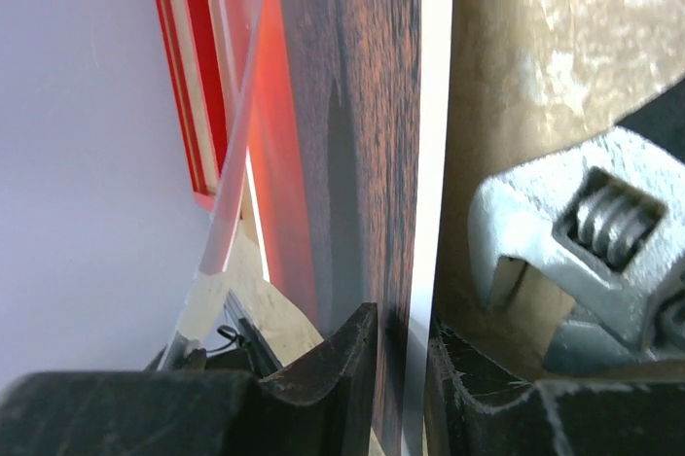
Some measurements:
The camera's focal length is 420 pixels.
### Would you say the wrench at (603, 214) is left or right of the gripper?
right

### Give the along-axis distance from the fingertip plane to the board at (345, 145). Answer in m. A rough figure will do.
0.07 m

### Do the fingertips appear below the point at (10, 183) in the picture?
yes

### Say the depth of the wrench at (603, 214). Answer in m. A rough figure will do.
0.08 m

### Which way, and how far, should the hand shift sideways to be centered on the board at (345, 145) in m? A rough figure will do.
left: 0.02 m

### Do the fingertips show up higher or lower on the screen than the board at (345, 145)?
lower

